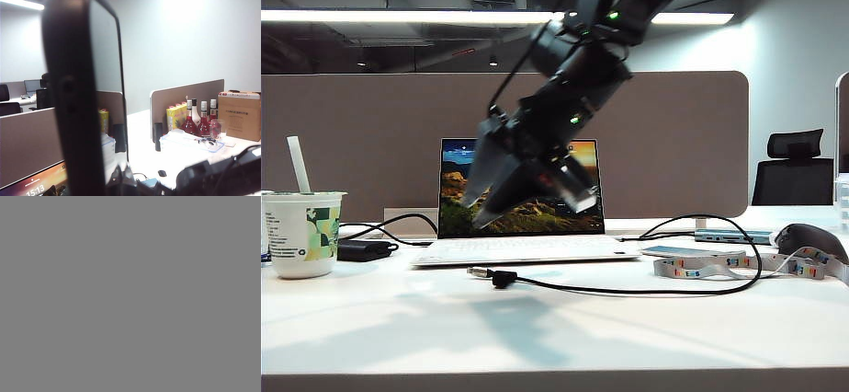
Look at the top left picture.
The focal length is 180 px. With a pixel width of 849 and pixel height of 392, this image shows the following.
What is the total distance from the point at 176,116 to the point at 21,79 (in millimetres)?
3556

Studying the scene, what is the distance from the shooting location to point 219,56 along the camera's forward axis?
2.132 m

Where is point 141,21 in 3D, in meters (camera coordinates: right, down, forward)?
(0.121, -1.213, 2.911)

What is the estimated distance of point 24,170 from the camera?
61.8cm

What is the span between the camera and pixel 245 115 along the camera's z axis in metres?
1.159

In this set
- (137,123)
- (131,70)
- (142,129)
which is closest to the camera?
(142,129)

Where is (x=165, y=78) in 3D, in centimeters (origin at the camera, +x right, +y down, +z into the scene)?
(46.7, -29.1, 271.4)

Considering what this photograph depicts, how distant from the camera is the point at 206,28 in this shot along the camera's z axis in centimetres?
219.6

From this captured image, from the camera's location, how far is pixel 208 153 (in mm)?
792

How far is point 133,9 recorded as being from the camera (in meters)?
3.007

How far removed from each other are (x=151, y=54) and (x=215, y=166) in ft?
8.814

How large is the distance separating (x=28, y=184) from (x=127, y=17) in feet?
10.073

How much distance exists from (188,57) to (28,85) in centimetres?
304.1

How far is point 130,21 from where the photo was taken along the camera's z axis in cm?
308.9

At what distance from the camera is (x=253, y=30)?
186.0 cm

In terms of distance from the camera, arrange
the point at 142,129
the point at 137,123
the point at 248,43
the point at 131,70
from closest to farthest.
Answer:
the point at 142,129 → the point at 137,123 → the point at 248,43 → the point at 131,70

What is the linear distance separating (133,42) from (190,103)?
224.1 centimetres

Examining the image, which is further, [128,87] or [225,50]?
[128,87]

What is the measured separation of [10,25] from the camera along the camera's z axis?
346.9 centimetres

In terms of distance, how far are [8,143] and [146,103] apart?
2548 mm

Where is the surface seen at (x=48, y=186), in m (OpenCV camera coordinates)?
(-0.250, 0.258, 0.546)

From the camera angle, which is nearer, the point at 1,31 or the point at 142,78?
the point at 142,78

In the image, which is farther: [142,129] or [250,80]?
[250,80]
